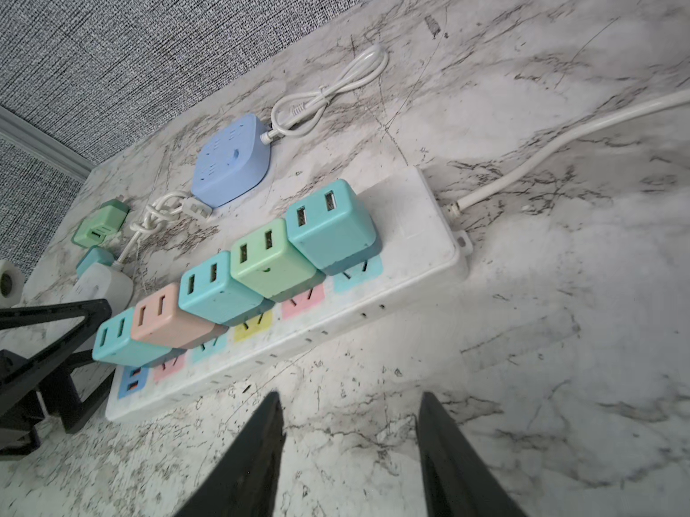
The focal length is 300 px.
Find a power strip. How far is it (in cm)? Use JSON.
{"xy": [422, 261], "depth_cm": 16.9}
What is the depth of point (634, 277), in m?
0.148
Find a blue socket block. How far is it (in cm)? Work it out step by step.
Position in the image: (231, 166)
Endpoints: (191, 190), (261, 142)
Span in the image = √((261 − 191)² + (190 − 142)²) = 85 px
True span ≈ 10.3 cm
Depth = focal length × true span ÷ span in the image = 300 × 10.3 ÷ 85 = 36.4 cm
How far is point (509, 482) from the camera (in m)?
0.136
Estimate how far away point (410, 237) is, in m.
0.179
